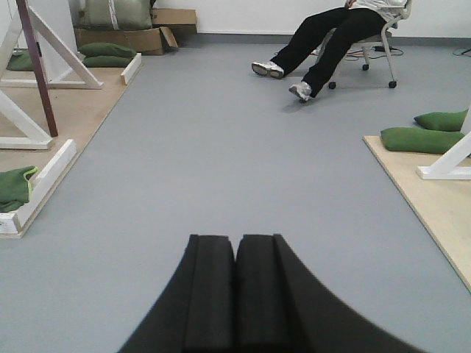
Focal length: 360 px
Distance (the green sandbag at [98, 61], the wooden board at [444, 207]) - 278.7 centimeters
